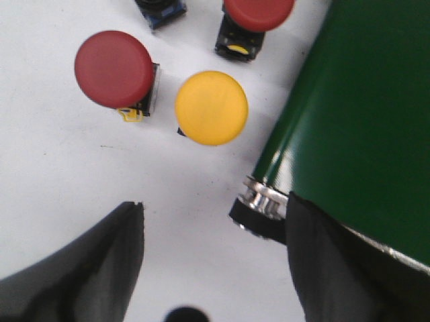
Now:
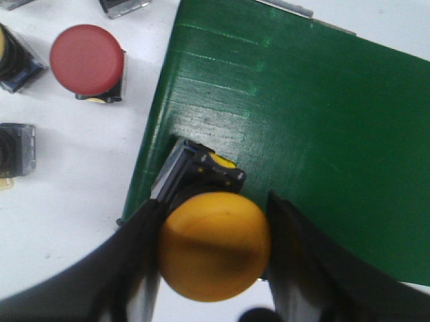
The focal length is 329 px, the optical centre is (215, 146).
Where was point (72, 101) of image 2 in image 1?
[200, 53]
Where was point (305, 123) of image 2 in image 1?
out of view
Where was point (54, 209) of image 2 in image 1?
[160, 159]
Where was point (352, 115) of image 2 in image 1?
out of view
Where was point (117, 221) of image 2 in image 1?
[249, 172]
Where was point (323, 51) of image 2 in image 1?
out of view
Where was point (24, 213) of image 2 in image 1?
[131, 157]
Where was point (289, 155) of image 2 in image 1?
out of view
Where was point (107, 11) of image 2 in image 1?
out of view
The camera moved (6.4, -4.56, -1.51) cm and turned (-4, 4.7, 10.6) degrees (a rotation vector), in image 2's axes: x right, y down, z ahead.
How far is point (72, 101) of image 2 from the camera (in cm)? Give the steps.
Same point in image 1: (200, 53)
Lens distortion: small
Corrected for the turn = (200, 53) rotated by (4, -4.7, -10.6) degrees = (153, 34)
Parallax in x = 153 − 72 = 81 px
Pixels from centre = 153 − 215 = -62 px
Depth = (focal length × move right − pixels from centre × move ahead) ÷ parallax = (329 × 6.4 − (-62) × (-1.51)) ÷ 81 = (2105.6 − 93.62) ÷ 81 = 2011.98 ÷ 81 = 24.8 cm
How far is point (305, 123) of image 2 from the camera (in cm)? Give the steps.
Same point in image 1: out of view, so can't triangulate
Depth by eye ≈ 20.8 cm
